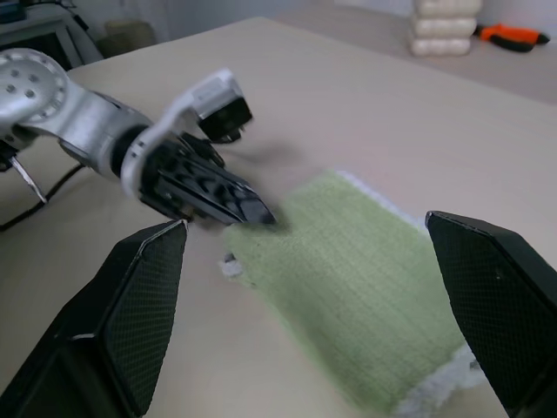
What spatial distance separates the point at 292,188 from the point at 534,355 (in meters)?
0.247

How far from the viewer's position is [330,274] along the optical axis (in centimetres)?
23.2

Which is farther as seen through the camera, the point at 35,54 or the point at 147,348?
the point at 35,54

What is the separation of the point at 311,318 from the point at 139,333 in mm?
159

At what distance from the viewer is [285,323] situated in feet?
0.698

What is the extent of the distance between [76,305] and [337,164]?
0.288m

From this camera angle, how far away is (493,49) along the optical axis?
1.733 ft

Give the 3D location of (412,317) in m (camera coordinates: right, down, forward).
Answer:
(0.083, 0.065, 0.204)

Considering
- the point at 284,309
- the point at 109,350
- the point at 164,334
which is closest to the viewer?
the point at 109,350

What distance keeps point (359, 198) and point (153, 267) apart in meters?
0.234

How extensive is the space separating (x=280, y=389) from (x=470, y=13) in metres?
0.549

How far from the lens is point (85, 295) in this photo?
6.2 cm

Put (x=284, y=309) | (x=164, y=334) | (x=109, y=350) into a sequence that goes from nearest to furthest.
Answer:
1. (x=109, y=350)
2. (x=164, y=334)
3. (x=284, y=309)

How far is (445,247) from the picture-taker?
0.306 ft

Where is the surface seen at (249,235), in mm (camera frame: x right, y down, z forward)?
(-19, 21, 264)

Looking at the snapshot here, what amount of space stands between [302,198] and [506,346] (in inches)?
8.92

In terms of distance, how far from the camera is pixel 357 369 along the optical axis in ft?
0.614

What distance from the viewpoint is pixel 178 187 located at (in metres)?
0.223

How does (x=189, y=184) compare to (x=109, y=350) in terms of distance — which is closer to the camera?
(x=109, y=350)

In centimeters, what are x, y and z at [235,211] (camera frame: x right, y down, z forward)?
(-2.4, 0.2, 21.4)

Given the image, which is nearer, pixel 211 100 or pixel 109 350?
pixel 109 350

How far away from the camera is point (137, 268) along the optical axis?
6.8cm

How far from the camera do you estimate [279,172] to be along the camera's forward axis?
321 millimetres
